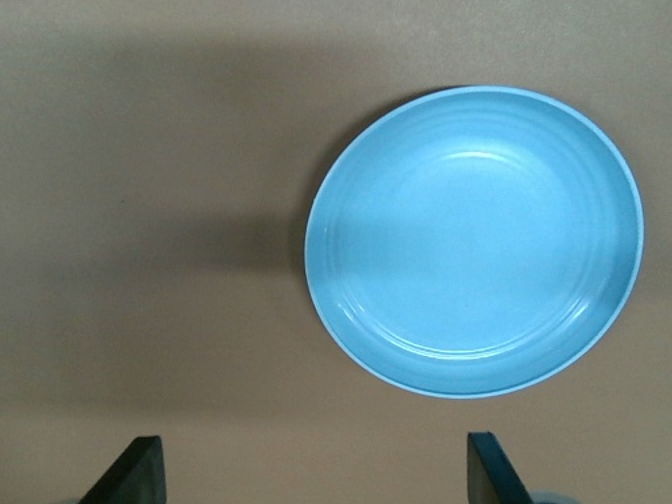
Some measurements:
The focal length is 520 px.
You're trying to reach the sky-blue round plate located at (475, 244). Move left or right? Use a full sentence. Horizontally, the sky-blue round plate located at (475, 244) is offset from the gripper to the right.
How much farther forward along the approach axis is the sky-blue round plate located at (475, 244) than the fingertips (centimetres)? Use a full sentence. The gripper's remaining advance to be level with the sky-blue round plate located at (475, 244) is 16.4 centimetres.
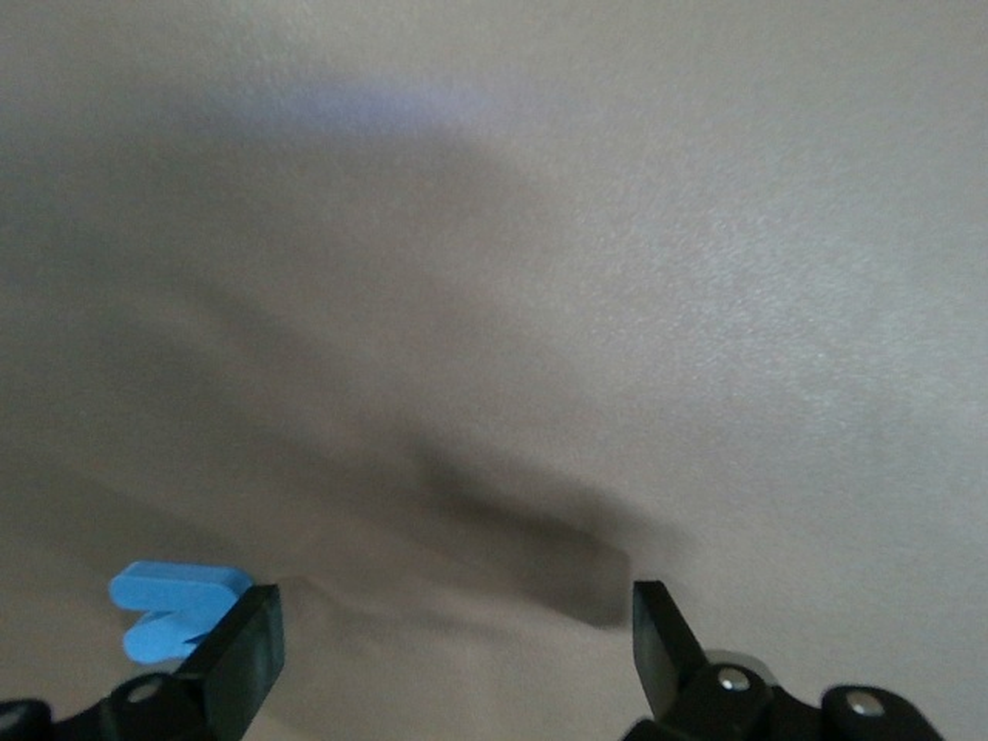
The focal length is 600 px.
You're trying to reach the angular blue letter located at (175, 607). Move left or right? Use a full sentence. Horizontally, the angular blue letter located at (175, 607) is offset from the gripper to the left.
